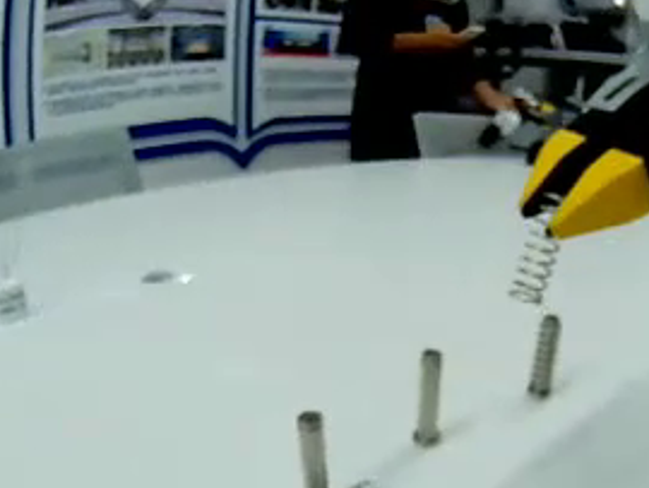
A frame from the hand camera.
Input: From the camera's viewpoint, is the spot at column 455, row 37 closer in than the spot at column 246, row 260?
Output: No
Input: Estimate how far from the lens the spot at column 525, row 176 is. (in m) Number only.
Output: 1.25
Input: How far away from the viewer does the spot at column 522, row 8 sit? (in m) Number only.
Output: 2.98
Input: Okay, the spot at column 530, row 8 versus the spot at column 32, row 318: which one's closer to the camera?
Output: spot at column 32, row 318
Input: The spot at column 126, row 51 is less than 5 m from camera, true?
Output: Yes
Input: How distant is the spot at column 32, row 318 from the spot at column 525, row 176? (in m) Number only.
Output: 1.16
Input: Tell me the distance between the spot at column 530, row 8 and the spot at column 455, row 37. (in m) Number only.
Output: 2.03
